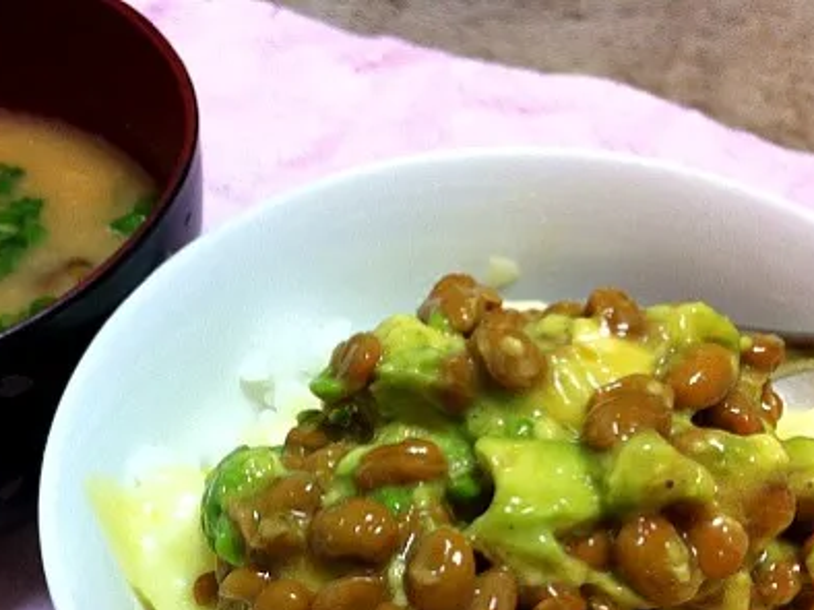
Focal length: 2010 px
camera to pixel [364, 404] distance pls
Somewhere near 12 inches.
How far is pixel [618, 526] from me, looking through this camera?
Roughly 11 inches.
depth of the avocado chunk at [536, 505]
11 inches, roughly.
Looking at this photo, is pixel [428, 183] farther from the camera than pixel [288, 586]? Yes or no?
Yes.
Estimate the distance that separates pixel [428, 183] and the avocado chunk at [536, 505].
Roughly 4 inches.
